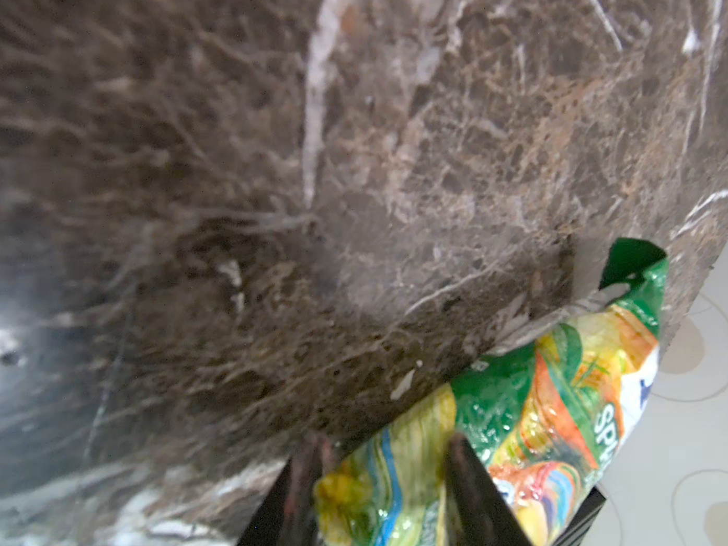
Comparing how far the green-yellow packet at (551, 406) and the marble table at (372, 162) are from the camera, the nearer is the marble table.
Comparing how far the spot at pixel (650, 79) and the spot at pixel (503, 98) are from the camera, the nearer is the spot at pixel (503, 98).
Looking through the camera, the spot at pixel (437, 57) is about 7.1 cm away.
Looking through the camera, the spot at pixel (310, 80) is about 6.2 cm away.
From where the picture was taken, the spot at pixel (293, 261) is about 7.7 cm away.
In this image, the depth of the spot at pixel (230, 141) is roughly 6.1 cm.
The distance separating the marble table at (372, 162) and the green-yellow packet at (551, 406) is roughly 8.1 cm.
